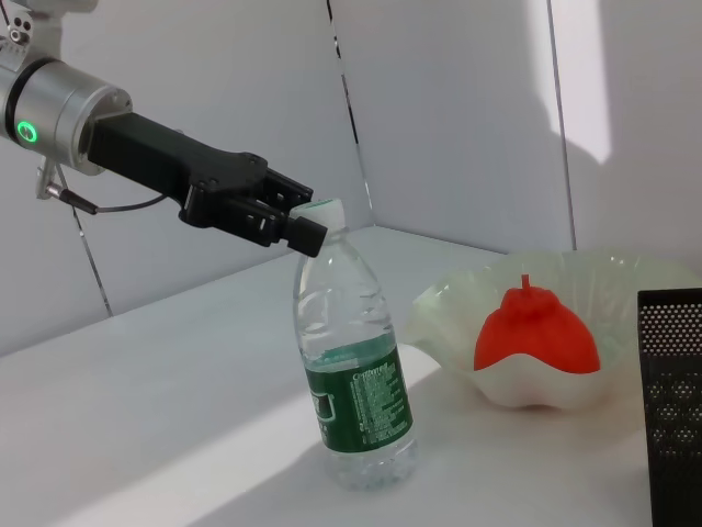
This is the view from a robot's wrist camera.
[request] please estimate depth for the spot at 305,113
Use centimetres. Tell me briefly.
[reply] Along the camera's viewing axis, the spot at 305,113 is 94.5 centimetres out.
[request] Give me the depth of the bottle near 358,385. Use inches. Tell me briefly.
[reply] From the lens, the bottle near 358,385 is about 15.1 inches away.
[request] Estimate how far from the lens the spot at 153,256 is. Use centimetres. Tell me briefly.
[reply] The spot at 153,256 sits 89.0 centimetres from the camera.
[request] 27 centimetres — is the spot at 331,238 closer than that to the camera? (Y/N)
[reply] N
